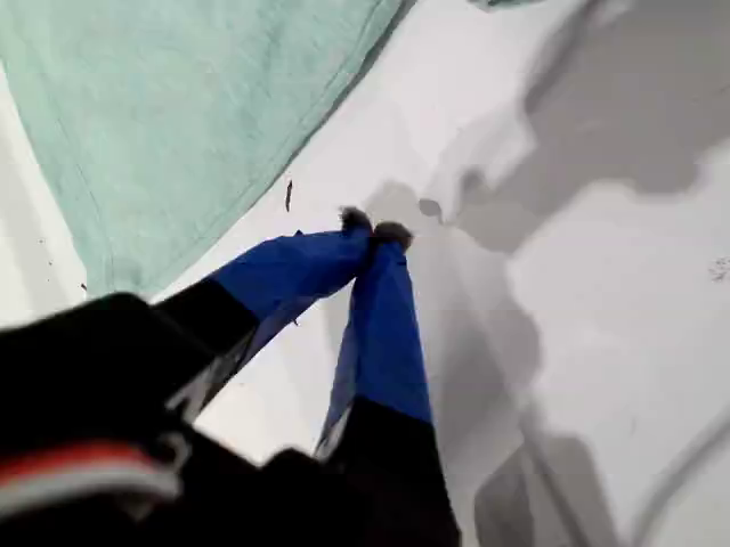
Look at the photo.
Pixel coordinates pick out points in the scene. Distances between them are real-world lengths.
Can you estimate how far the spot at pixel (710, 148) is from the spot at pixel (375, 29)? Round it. 0.10 meters
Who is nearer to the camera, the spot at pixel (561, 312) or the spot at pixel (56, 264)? the spot at pixel (561, 312)
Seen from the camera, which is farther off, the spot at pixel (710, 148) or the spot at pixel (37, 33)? the spot at pixel (37, 33)
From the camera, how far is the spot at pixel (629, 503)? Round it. 0.15 meters
